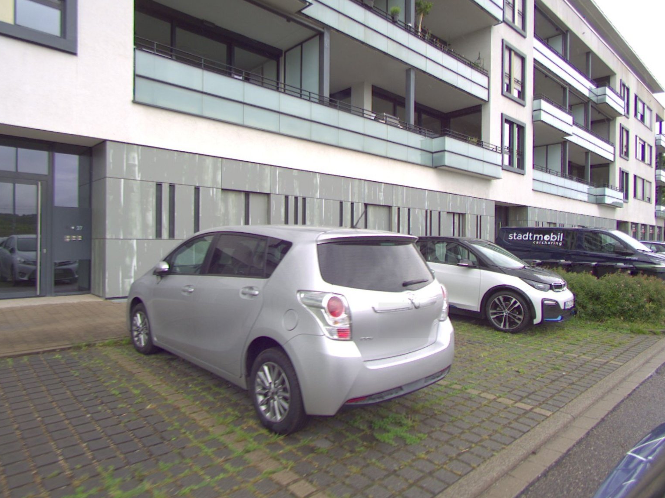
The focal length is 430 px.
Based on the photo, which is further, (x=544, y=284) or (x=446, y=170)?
(x=446, y=170)

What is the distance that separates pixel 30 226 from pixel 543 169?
2999 cm

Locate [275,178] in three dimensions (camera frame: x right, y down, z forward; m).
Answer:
(-1.59, -1.89, 11.81)

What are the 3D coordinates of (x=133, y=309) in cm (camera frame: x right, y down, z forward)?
(-262, 77, 546)

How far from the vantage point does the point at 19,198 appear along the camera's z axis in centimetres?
835

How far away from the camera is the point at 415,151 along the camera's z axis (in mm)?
16654

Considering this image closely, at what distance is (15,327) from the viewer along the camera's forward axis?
20.6 ft

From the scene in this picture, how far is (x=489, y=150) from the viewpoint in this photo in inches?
769

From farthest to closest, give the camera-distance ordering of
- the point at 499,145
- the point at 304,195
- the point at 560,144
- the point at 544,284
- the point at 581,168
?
the point at 581,168 → the point at 560,144 → the point at 499,145 → the point at 304,195 → the point at 544,284

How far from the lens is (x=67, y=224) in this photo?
8978mm

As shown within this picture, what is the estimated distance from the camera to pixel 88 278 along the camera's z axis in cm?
948

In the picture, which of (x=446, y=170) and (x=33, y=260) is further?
(x=446, y=170)

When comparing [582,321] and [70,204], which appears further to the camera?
[70,204]

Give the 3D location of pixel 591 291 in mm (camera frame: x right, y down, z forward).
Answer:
(4981, 782, 8849)

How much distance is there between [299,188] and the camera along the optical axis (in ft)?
40.8

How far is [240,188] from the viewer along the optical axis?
11.0 metres

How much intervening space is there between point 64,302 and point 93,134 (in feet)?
11.1

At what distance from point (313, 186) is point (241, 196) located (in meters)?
2.50

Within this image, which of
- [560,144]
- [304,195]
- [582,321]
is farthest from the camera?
[560,144]

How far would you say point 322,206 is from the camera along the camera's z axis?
43.1ft

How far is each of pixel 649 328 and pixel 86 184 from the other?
11455 mm

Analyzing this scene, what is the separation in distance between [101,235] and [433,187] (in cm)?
1244

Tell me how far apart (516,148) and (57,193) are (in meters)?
20.9
